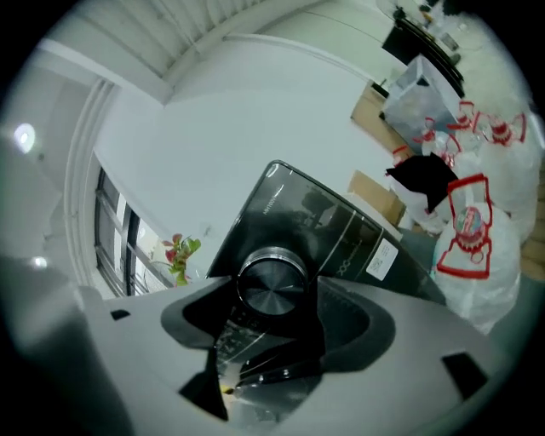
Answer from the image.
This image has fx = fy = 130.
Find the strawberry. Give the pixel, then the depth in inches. no strawberry in this image
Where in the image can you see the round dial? 271,275
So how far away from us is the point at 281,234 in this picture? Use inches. 4.7 in
